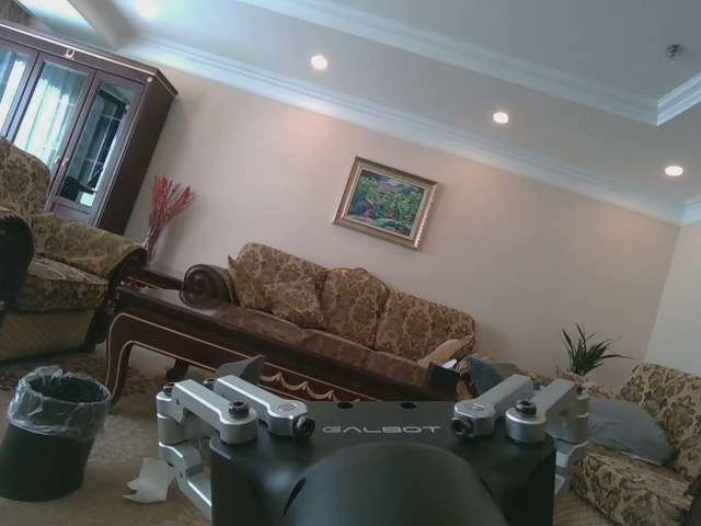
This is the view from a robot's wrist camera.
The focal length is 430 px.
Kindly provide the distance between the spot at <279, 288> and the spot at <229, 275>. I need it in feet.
1.5ft
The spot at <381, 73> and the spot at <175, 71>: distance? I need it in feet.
6.5ft
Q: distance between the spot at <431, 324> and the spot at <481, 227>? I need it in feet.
3.4ft
